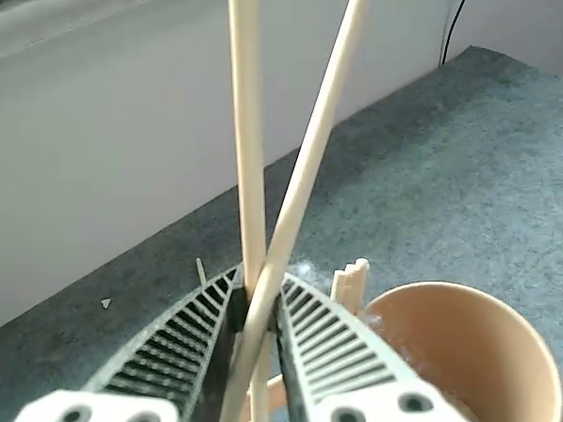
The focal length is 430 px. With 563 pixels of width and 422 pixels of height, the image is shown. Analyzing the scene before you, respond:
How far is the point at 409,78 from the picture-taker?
2.402 feet

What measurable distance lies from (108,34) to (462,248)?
0.412m

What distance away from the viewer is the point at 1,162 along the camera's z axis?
39.1cm

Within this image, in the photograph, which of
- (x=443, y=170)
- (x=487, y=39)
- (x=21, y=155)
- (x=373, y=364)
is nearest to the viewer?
(x=373, y=364)

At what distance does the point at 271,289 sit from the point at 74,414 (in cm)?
5.7

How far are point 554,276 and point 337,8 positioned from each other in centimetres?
40.4

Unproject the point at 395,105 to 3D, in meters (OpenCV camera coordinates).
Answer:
(0.178, -0.166, 0.673)

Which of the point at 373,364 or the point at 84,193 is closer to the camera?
the point at 373,364

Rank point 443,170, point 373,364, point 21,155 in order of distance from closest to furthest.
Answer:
point 373,364, point 21,155, point 443,170

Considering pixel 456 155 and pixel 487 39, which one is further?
pixel 487 39

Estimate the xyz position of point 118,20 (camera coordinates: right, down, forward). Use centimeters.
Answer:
(-15.1, -17.6, 39.1)

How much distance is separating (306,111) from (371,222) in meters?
0.210

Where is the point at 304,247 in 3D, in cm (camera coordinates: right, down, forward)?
(2.5, 4.1, 48.4)

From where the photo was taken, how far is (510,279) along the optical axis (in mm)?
434

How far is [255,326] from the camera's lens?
0.385 ft

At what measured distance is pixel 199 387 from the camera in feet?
0.283

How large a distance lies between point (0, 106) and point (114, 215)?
6.55 inches

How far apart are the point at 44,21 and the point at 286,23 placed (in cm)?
28.0

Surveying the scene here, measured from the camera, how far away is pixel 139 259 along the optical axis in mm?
498

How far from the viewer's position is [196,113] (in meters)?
0.491

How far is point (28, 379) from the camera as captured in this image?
40.2 centimetres

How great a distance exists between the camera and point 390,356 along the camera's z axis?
92 mm

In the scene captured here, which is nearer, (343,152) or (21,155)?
(21,155)
